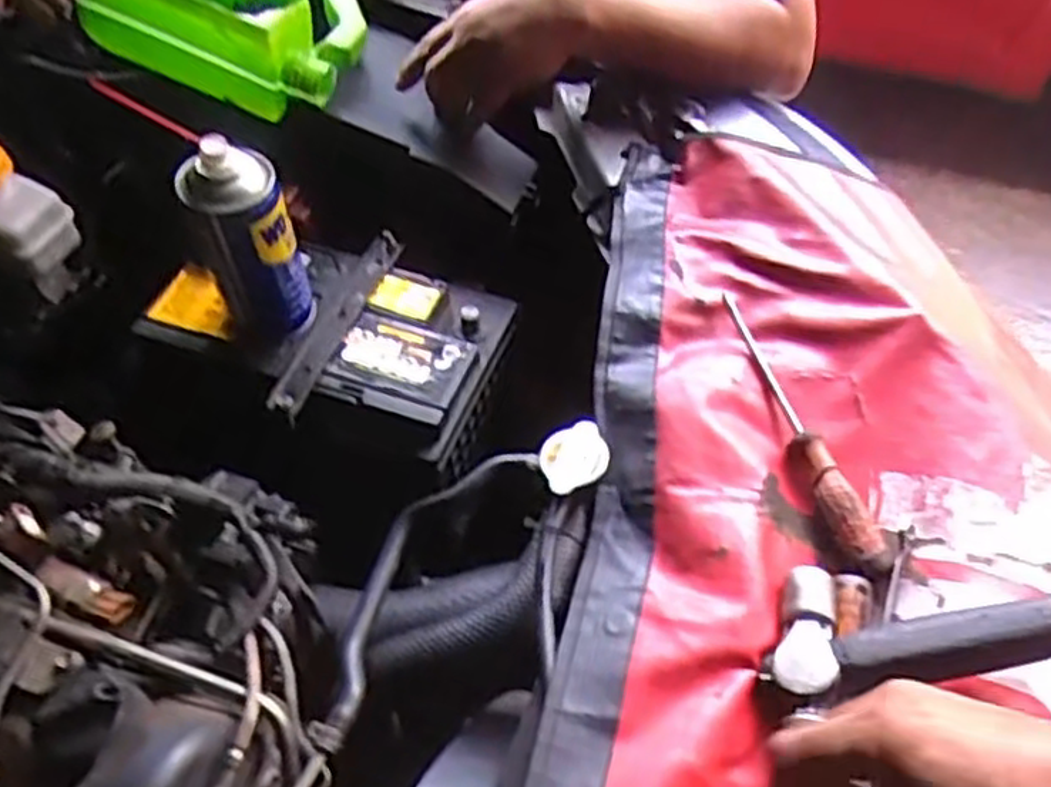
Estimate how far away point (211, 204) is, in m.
0.644
